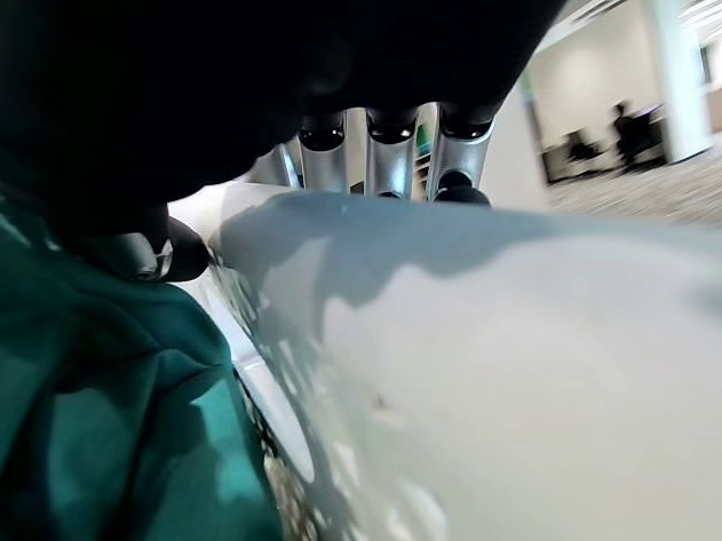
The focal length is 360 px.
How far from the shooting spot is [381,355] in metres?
0.062

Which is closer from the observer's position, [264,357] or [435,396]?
[435,396]

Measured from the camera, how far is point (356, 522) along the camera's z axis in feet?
0.240

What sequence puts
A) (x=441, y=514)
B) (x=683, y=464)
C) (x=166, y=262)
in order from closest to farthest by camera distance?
(x=683, y=464), (x=441, y=514), (x=166, y=262)

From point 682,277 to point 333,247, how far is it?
0.051m

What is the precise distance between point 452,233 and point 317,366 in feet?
0.125

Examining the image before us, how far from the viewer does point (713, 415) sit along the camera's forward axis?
3.4 centimetres

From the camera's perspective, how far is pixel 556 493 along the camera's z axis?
44 mm

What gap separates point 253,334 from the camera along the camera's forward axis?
3.58 inches

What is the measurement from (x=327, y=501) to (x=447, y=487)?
4.1 centimetres

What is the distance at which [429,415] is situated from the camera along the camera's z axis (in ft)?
0.184

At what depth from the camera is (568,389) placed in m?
0.046

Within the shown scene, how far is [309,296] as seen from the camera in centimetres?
7.4

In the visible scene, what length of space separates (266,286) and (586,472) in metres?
0.067

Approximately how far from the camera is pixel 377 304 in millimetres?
65

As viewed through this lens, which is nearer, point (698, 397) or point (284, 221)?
point (698, 397)

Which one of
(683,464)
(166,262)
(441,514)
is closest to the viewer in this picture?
(683,464)

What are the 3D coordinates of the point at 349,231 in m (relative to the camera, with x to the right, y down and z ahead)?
(-0.002, -0.008, 0.073)

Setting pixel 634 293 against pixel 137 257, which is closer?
pixel 634 293

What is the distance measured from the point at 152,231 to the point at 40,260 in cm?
2.0

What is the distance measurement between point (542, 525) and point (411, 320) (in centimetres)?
3.2

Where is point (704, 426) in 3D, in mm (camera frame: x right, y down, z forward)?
(32, 15, 35)

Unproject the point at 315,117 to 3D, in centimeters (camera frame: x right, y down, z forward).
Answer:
(-1.3, -4.2, 10.2)
